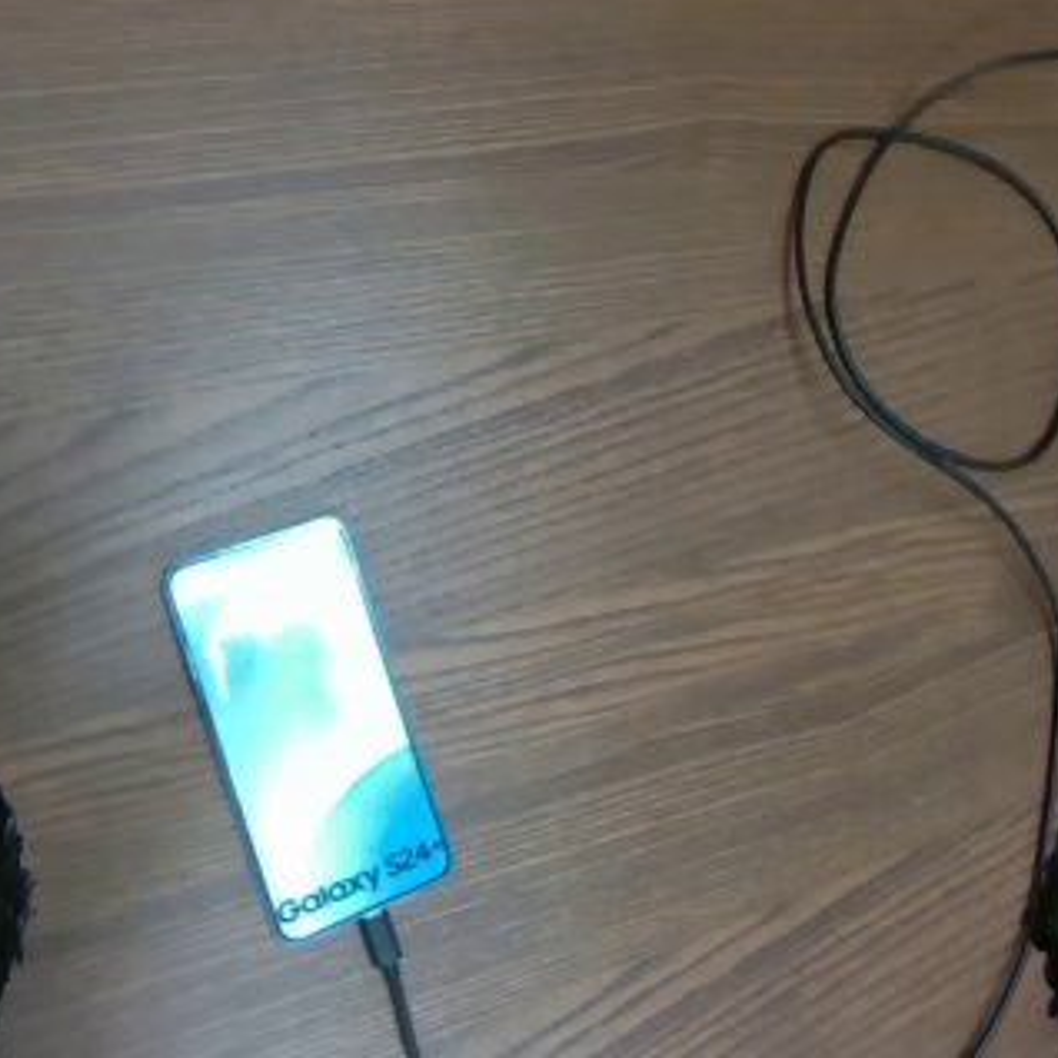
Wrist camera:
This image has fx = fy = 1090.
What does the phone seen at (271,603) measure across?
2.9 in
I'd like the real length of the phone seen at (271,603), please.
6.2 in
Estimate the distance between the camera and the phone seen at (271,603).
17.4 in
